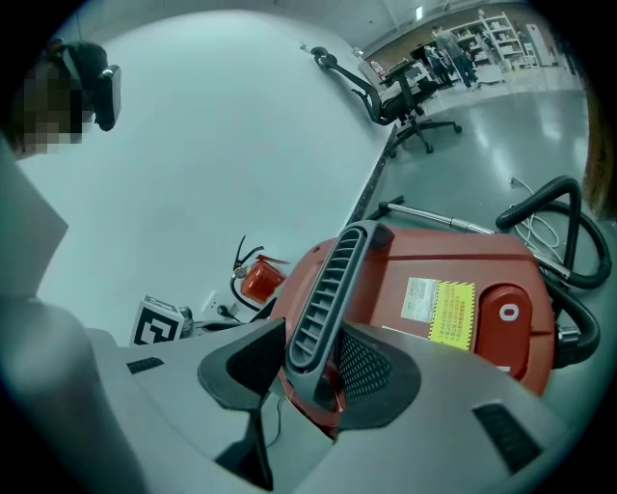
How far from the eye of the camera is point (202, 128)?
382 millimetres

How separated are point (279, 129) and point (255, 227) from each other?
1.590ft

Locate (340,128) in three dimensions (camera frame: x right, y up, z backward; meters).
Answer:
(0.198, 0.810, -0.829)

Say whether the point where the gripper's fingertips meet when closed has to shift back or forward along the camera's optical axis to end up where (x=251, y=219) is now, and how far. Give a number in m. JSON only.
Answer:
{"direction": "forward", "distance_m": 0.413}

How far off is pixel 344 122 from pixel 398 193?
2.137 feet

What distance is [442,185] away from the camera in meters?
0.607

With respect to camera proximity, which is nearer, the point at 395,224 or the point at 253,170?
the point at 253,170

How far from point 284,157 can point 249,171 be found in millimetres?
187

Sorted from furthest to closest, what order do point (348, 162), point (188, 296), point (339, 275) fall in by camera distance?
point (348, 162)
point (188, 296)
point (339, 275)

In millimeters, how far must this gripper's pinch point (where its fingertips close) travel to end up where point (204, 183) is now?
549

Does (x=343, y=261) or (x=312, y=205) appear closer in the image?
(x=343, y=261)

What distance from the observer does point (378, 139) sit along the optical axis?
3.757 ft

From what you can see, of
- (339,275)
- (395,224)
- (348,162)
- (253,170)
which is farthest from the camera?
(348,162)

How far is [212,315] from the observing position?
1.390 ft

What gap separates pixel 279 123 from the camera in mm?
569

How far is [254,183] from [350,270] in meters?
0.558

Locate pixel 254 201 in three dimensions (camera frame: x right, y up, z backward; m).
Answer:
(-0.222, 0.176, -0.524)

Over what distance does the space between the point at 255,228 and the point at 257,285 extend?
22.5 cm

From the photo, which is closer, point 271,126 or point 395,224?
point 271,126

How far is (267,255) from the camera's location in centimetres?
55.9

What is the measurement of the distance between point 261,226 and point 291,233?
13.5 centimetres

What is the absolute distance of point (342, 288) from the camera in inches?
3.74

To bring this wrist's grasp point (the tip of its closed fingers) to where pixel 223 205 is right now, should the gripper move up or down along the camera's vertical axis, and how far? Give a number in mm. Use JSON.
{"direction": "up", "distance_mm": 201}

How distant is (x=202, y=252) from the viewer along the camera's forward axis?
0.420 m

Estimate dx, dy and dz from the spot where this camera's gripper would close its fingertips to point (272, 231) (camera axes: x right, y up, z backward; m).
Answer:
(-0.152, 0.117, -0.465)

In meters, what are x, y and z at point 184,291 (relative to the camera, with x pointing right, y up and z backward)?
(-0.419, -0.148, -0.378)

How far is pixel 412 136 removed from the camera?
3.741 feet
